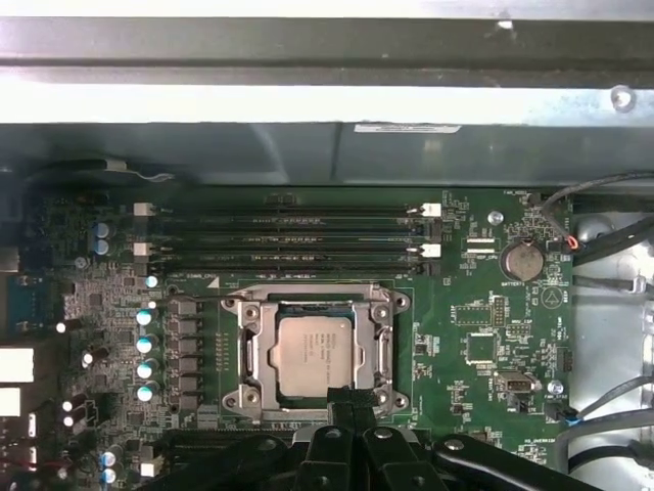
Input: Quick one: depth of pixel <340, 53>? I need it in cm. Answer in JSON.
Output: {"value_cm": 7.4}
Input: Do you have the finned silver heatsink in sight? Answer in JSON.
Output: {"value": false}
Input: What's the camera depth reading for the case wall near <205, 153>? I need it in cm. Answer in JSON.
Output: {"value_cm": 17.4}
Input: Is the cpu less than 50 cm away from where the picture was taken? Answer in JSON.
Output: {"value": true}
